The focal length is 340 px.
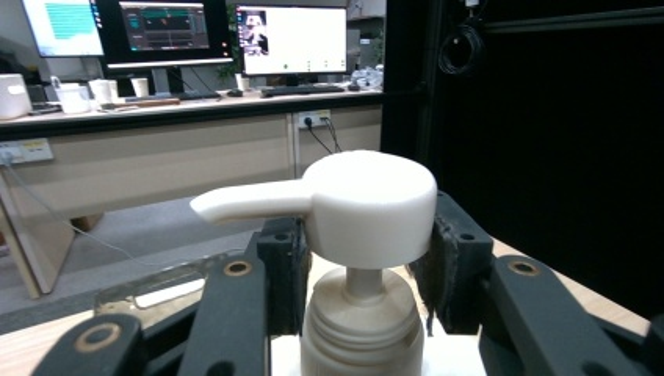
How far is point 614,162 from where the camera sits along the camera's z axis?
0.976 m

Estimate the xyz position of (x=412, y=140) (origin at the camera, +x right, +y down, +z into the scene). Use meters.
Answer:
(0.372, -0.215, 1.524)

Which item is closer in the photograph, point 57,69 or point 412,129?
point 412,129

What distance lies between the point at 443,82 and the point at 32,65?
201.11 inches

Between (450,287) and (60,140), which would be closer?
(450,287)

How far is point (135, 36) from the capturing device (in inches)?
63.94

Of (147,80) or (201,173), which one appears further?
(147,80)

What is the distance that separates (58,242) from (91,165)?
606mm

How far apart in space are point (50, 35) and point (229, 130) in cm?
358.4

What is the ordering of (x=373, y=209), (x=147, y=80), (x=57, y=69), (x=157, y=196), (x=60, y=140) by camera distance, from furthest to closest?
1. (x=57, y=69)
2. (x=147, y=80)
3. (x=157, y=196)
4. (x=60, y=140)
5. (x=373, y=209)

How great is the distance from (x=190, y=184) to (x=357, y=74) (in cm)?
117.0

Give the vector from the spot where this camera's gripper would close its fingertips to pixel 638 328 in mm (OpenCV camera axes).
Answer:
(379, 171, 314)

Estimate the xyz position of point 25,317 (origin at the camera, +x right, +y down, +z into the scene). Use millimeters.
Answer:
(-1248, 531, 1382)

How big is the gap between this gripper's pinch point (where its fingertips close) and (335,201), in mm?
38

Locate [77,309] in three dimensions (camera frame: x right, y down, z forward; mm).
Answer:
(-1069, 514, 1422)

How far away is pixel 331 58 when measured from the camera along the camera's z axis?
76.77 inches

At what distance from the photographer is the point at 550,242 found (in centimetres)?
119.4

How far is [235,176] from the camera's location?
1691 millimetres

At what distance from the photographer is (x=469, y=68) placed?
1224 mm

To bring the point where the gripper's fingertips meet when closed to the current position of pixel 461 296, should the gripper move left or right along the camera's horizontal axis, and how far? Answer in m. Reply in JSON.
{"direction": "right", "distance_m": 0.020}

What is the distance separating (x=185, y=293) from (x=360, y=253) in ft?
1.419

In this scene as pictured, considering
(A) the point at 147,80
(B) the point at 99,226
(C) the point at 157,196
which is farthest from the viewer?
(B) the point at 99,226

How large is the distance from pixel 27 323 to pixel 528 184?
6.589ft

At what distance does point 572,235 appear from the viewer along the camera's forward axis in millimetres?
1124

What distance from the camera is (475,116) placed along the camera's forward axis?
1.342m

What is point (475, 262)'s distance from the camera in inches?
3.00

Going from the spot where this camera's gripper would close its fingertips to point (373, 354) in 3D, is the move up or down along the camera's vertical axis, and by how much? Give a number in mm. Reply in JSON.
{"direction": "down", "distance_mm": 33}
